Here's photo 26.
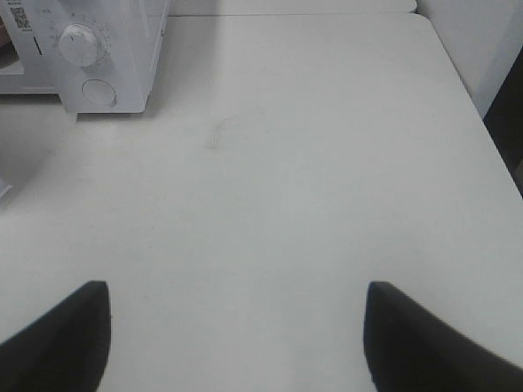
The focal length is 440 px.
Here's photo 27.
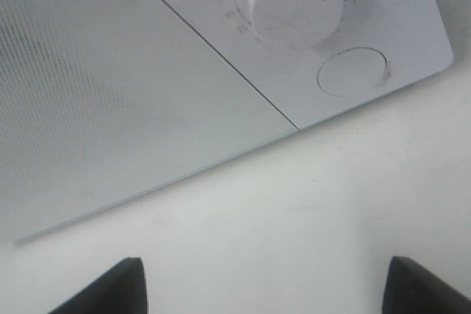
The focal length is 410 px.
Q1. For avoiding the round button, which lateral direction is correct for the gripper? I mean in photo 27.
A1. left

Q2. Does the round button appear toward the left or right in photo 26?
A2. left

